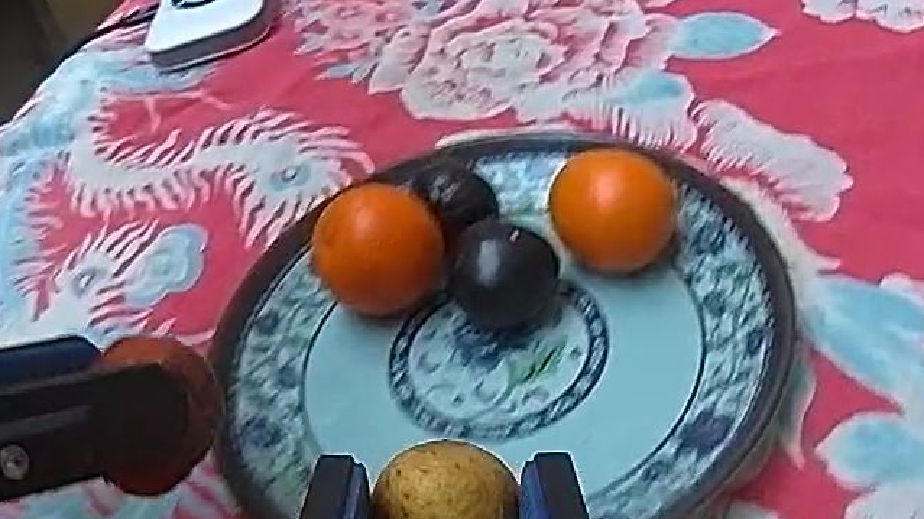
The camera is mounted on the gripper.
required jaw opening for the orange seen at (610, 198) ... 3.2 cm
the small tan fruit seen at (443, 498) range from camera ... 12.5 cm
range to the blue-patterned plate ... 20.6 cm
